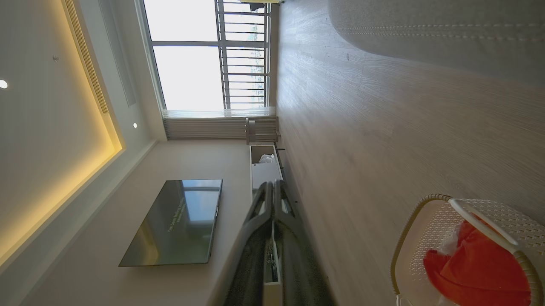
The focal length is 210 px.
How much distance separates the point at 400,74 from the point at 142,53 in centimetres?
349.9

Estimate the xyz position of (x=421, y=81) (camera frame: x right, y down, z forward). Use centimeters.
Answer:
(41.4, -19.6, 57.6)

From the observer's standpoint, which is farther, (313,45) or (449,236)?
(313,45)

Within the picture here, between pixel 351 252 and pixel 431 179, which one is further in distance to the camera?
pixel 351 252

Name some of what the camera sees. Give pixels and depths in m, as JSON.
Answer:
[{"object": "television", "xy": [179, 220], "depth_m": 2.031}, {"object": "low cabinet", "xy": [263, 165], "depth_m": 2.332}, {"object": "clothing", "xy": [477, 271], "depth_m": 0.374}, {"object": "basket", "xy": [430, 229], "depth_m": 0.439}]

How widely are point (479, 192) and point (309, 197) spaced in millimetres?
1366

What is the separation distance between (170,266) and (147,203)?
0.95 meters

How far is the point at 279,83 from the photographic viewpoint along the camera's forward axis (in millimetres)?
3052

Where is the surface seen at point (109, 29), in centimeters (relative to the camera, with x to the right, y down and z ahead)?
(-213.3, -161.2, 267.6)

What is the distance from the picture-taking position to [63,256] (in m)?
1.83

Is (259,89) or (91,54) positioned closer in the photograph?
(91,54)

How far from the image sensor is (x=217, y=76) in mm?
3451

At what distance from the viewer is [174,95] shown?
355.5 cm

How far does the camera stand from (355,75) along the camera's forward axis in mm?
928

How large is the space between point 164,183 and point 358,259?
7.495 ft

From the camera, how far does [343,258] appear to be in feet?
3.76

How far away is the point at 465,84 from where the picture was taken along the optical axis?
1.484 ft

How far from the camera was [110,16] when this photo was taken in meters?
2.69
